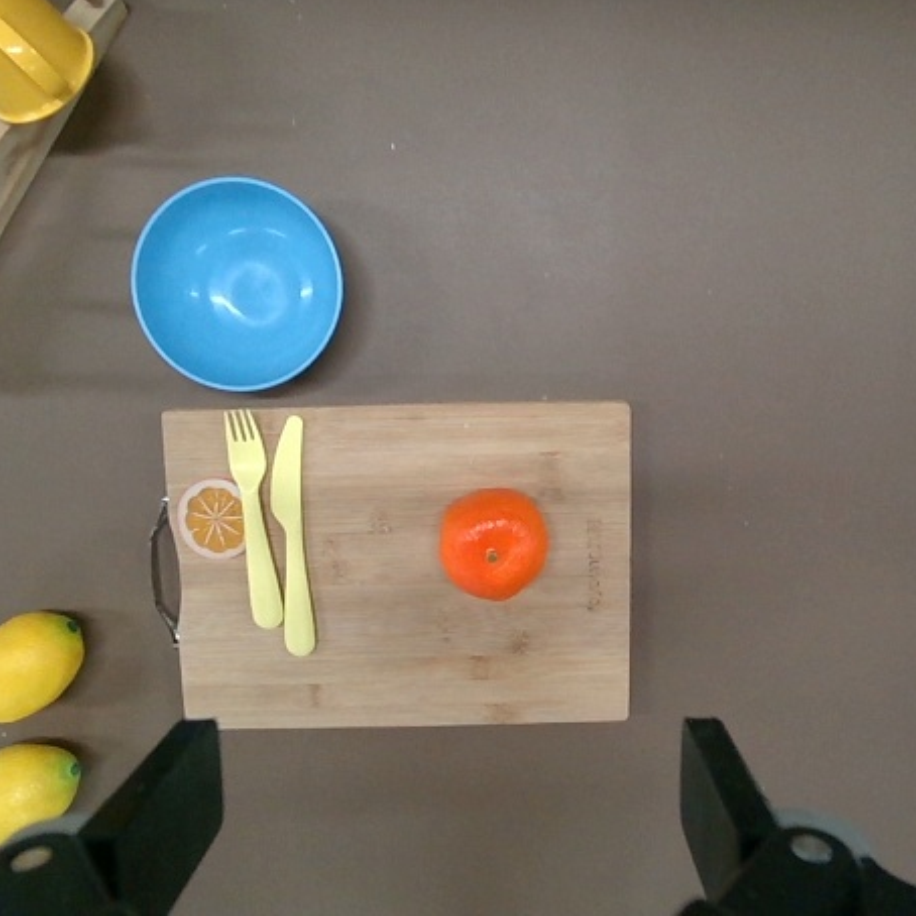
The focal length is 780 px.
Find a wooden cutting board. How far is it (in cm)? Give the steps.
Pixel: (412, 652)
Endpoints: (181, 570), (629, 560)
Span in pixels = √((629 − 181)² + (570 − 560)²) = 448 px
True span ≈ 32.2 cm
Depth = focal length × true span / span in pixels = 780 × 32.2 / 448 = 56.1 cm
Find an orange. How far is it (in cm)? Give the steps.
Pixel: (493, 541)
Endpoints: (494, 489), (494, 598)
Span in pixels = 598 − 489 = 109 px
True span ≈ 7.1 cm
Depth = focal length × true span / span in pixels = 780 × 7.1 / 109 = 50.8 cm
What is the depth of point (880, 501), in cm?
57.5
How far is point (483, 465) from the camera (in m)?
0.553
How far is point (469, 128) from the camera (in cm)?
53.8
